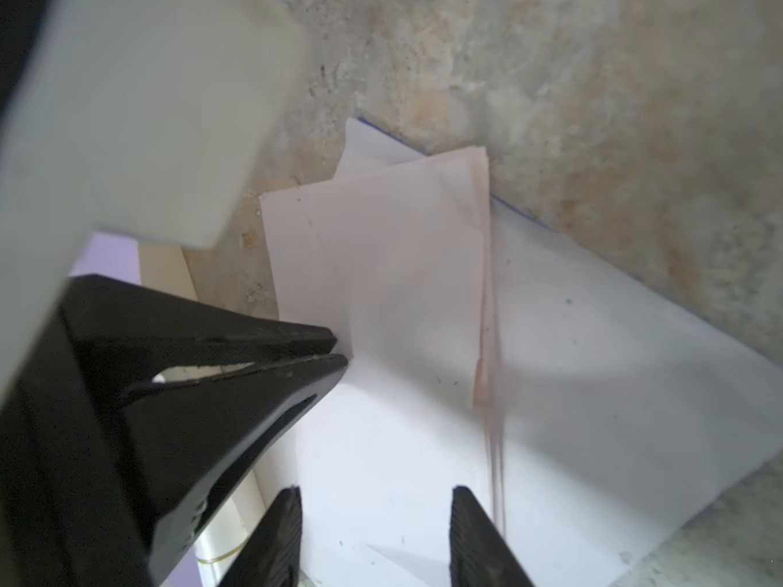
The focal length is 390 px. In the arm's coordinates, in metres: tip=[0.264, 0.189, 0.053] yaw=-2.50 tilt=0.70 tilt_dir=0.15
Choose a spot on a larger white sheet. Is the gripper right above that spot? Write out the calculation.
Larger white sheet: at (642, 365)
Going straight down, the gripper lands at: (433, 441)
Gap right in the picture ~ 0.053 m
Gap up in the picture ~ 0.034 m
Picture right, in the arm's axes = (cos(yaw), sin(yaw)) = (cos(-2.50), sin(-2.50)) = (-0.801, -0.598)
Picture up, in the arm's axes = (-sin(yaw), cos(yaw)) = (0.598, -0.801)
Move = gap right * picture right + gap up * picture up = 0.053 * (-0.801, -0.598) + 0.034 * (0.598, -0.801) = (-0.022, -0.059) m
Goal = tip + move = (0.264, 0.189) + (-0.022, -0.059) = (0.242, 0.130) m
Distance to move = sqrt((-0.022)**2 + (-0.059)**2) = 0.063 m
Lined up (within 0.02 m)? 0.063 >= 0.02, so no
